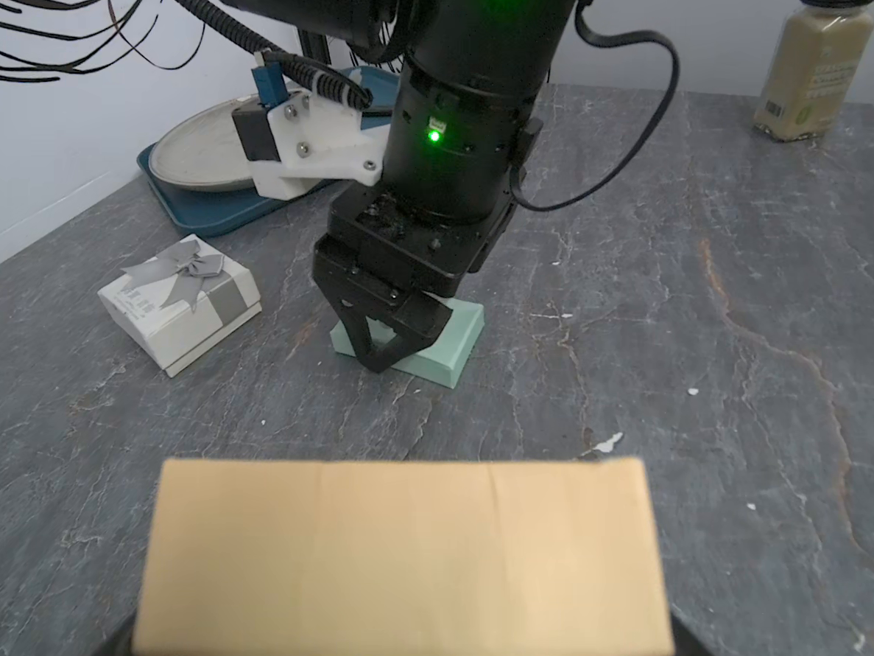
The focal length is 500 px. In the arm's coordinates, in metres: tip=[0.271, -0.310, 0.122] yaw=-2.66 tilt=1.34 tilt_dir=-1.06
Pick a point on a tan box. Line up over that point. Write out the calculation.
Tan box: pixel (401, 556)
Spot straight below the gripper: (404, 577)
Offset right in the image ≈ 0.004 m
Offset up in the image ≈ -0.008 m (measured in the arm's xy plane; from this camera angle, the point appears above the landing spot)
Image right, in the arm's axes = (cos(yaw), sin(yaw)) = (cos(-2.66), sin(-2.66)) = (-0.886, -0.463)
Image up, in the arm's axes = (-sin(yaw), cos(yaw)) = (0.463, -0.886)
Move = offset right × image right + offset up × image up = 0.004 × (-0.886, -0.463) + (-0.008) × (0.463, -0.886) = (-0.007, 0.005) m
Goal = tip + move = (0.271, -0.310) + (-0.007, 0.005) = (0.264, -0.305) m
Length of the move = √((-0.007)² + 0.005²) = 0.009 m
Already lined up (within 0.02 m)? 0.009 < 0.02, so yes
